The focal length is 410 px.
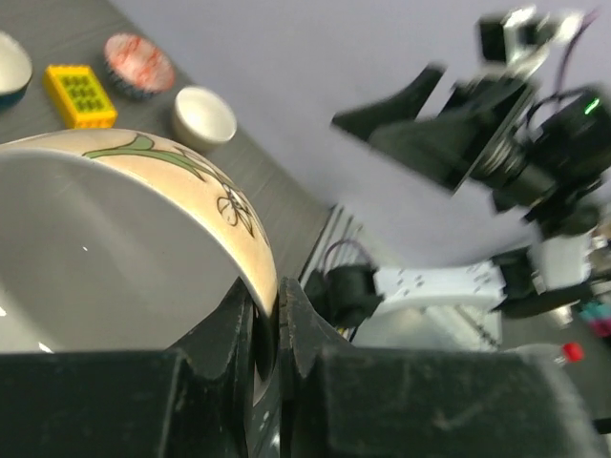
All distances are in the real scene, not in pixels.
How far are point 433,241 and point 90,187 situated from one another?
33.75 inches

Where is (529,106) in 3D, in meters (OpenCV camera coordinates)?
(0.174, -0.096, 0.337)

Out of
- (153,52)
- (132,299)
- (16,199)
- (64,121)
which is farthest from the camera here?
(153,52)

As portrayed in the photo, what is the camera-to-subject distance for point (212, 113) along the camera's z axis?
0.74 meters

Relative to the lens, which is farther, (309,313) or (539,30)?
(539,30)

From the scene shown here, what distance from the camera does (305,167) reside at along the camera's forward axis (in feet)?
2.94

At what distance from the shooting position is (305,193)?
2.910 feet

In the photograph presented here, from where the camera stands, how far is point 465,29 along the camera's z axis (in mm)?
668

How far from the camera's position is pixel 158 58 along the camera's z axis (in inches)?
27.71

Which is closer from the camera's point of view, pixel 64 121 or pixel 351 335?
pixel 64 121

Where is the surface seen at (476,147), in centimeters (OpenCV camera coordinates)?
(13.0, -6.3, 32.8)

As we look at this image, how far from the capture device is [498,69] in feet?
1.20

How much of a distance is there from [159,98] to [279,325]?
2.418ft

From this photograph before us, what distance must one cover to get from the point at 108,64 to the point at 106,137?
24.06 inches

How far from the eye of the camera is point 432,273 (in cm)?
62.8

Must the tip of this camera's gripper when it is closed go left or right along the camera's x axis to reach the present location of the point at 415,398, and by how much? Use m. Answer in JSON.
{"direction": "right", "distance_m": 0.024}

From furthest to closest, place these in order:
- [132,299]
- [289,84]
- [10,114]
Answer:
1. [289,84]
2. [10,114]
3. [132,299]

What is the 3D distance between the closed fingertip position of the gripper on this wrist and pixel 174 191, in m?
0.06

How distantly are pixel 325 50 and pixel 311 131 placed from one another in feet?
0.52

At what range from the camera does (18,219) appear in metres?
0.14

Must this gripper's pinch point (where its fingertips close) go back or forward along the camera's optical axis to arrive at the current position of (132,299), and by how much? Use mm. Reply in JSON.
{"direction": "forward", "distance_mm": 29}

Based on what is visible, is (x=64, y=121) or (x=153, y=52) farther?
(x=153, y=52)

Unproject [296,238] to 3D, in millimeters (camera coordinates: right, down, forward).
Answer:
(-19, 17, 794)

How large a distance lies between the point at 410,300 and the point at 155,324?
1.602ft

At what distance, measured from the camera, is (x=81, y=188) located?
152 mm

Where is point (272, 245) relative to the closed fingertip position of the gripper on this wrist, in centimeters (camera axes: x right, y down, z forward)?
(-4.6, 1.1, 59.4)

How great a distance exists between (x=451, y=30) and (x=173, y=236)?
0.66m
